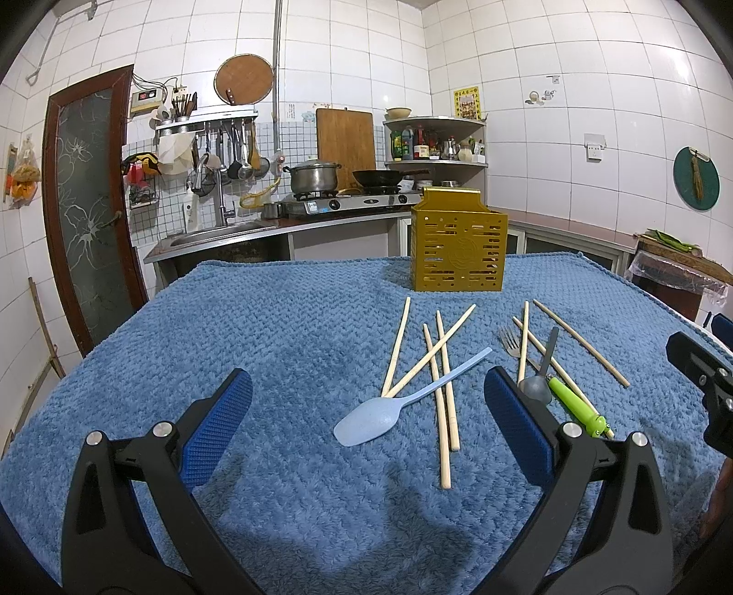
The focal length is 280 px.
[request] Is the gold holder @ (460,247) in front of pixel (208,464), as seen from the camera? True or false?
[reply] false
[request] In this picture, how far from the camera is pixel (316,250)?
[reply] 1.28 m
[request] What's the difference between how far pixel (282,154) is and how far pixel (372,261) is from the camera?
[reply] 0.86 m
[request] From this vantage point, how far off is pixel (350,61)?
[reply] 1.52 m
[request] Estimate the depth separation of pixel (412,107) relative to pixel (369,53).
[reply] 0.35 m
